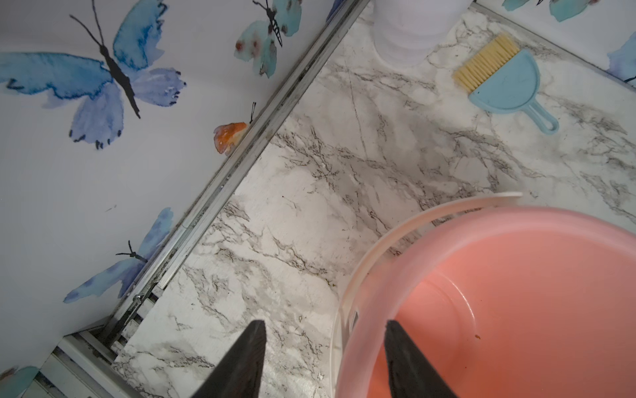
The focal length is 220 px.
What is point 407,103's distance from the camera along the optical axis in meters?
0.33

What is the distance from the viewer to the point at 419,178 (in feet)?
1.02

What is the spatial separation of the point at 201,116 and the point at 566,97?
528 mm

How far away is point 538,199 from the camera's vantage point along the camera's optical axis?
11.99 inches

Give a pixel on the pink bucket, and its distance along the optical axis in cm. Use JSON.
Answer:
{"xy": [515, 227], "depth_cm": 12.3}

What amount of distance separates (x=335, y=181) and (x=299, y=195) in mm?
53

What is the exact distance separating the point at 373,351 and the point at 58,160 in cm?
27.5

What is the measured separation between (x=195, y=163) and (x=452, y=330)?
39.4 centimetres

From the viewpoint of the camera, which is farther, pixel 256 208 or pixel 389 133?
pixel 389 133

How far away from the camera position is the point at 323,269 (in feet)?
0.94

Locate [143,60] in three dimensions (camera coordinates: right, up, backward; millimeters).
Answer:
(-162, 121, -202)

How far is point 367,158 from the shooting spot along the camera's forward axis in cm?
31.7

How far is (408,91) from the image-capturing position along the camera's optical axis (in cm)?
33.8

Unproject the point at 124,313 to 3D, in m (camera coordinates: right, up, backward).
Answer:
(-0.268, -0.141, -0.302)

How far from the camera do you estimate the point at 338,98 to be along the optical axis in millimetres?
336

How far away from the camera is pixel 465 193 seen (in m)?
0.31

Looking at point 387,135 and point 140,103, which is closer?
point 140,103

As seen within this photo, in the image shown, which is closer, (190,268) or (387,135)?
(190,268)
